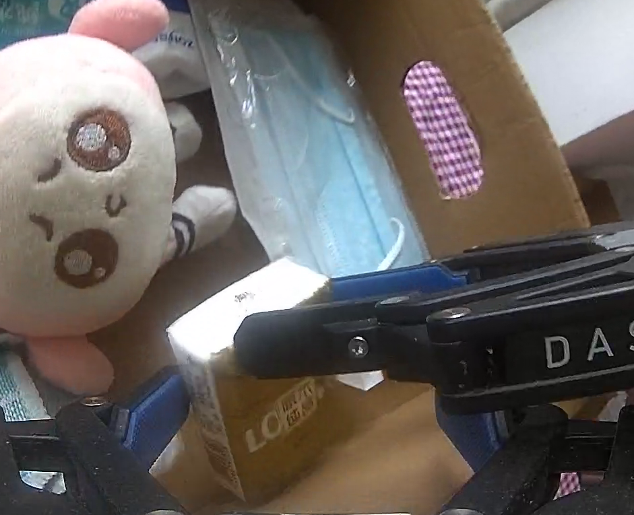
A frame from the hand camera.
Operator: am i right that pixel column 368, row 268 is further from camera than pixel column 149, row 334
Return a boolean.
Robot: true
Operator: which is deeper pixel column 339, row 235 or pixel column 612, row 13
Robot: pixel column 612, row 13
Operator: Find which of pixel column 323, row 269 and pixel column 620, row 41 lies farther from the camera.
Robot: pixel column 620, row 41
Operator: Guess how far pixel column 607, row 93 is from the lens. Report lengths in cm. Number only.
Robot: 77.0
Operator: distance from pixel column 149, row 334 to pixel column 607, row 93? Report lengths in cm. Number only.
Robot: 89.6
